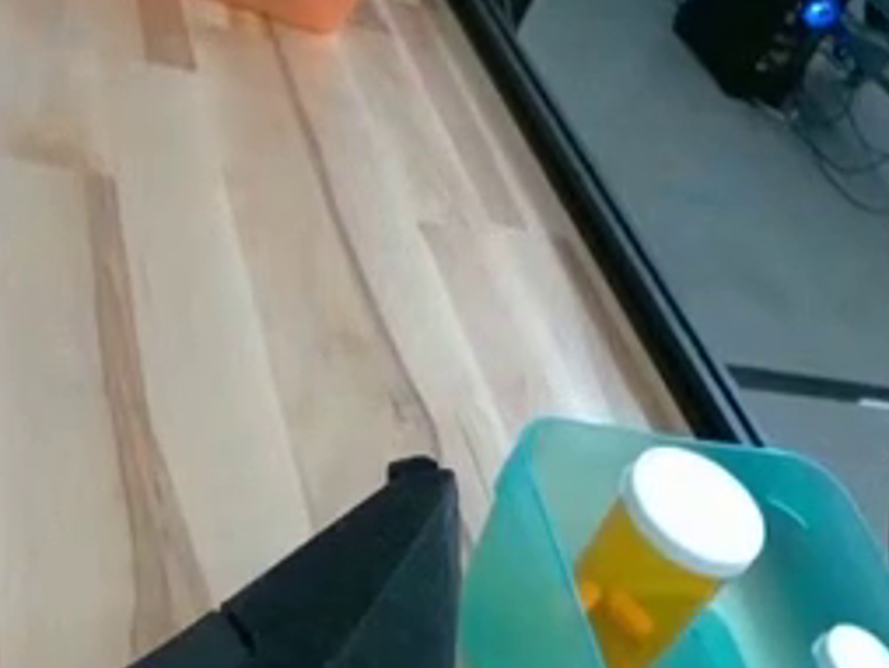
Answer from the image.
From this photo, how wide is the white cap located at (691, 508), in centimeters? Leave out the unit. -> 4
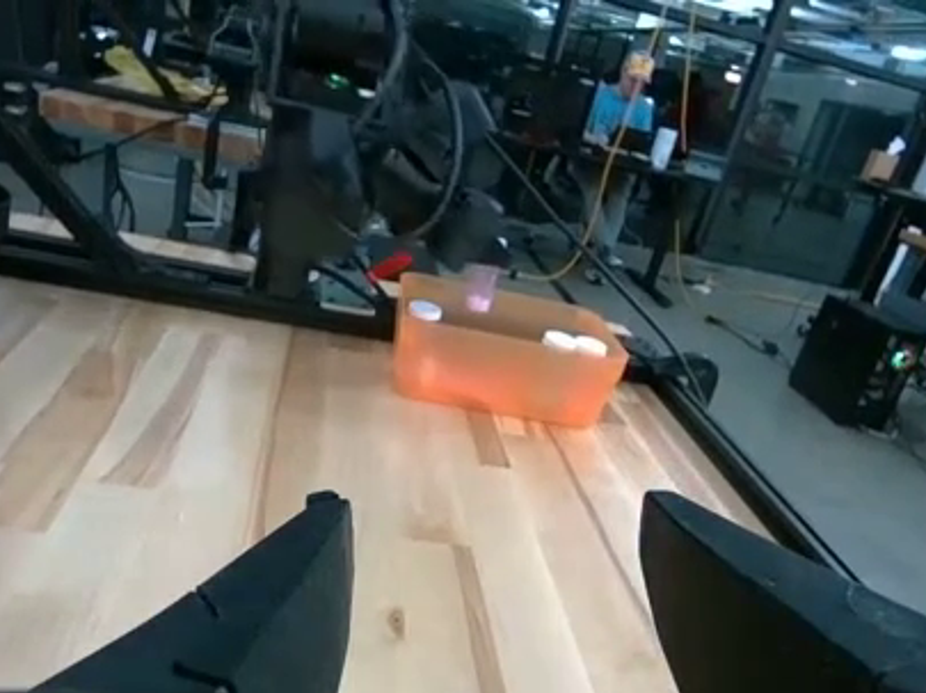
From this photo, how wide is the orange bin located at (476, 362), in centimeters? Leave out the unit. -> 18
